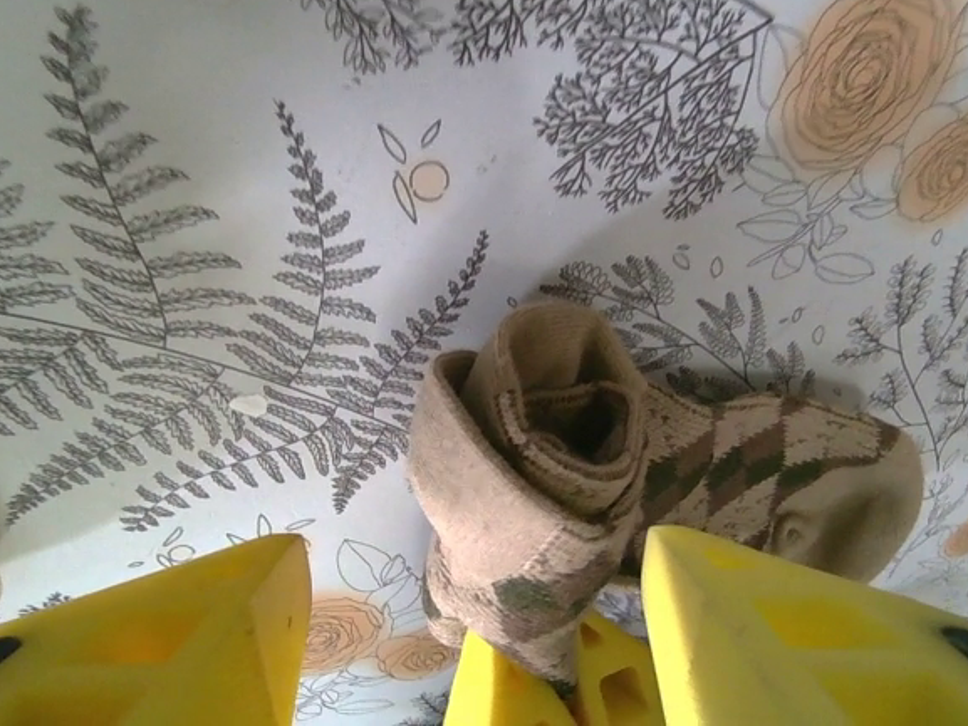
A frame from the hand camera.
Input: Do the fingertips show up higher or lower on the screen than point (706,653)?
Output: In the image, the fingertips appear higher than point (706,653).
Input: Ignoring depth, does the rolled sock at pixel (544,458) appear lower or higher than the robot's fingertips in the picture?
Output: In the picture, the rolled sock at pixel (544,458) appears higher than the robot's fingertips.
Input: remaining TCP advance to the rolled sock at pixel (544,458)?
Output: It's 2.0 cm.
